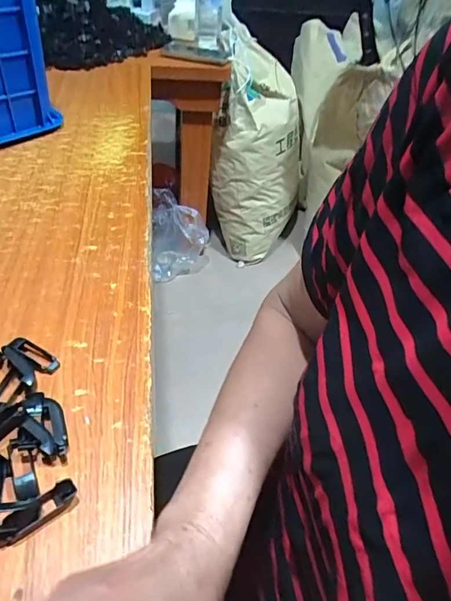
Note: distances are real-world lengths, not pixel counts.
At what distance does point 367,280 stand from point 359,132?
1085 millimetres

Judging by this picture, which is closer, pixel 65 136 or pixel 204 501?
pixel 204 501

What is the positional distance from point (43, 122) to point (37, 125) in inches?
0.56

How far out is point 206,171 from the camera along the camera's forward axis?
4.262 ft

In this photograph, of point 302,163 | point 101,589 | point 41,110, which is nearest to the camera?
point 101,589

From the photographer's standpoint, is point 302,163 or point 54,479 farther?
point 302,163

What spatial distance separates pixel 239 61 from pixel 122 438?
3.668 feet

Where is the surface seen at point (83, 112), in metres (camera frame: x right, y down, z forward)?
(-0.255, -0.340, 0.819)

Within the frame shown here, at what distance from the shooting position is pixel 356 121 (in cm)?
119.8

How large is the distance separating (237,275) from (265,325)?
3.326 ft

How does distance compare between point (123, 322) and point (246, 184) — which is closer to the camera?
point (123, 322)

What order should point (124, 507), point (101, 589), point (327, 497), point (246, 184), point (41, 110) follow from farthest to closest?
point (246, 184) → point (41, 110) → point (124, 507) → point (327, 497) → point (101, 589)

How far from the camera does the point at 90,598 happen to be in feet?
0.70

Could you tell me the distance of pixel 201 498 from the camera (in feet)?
0.92

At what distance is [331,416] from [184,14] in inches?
47.78

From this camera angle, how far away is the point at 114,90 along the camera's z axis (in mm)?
913

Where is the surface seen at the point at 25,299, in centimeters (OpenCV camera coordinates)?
(-21.2, -0.2, 48.3)

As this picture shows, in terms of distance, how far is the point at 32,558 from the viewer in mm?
307

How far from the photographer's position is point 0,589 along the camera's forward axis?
29.3cm

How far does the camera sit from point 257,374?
1.198 ft

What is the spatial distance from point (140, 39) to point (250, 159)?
0.40 metres

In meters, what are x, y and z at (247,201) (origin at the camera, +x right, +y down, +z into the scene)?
(0.065, -0.294, 1.352)

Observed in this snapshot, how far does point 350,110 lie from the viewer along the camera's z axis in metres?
1.19
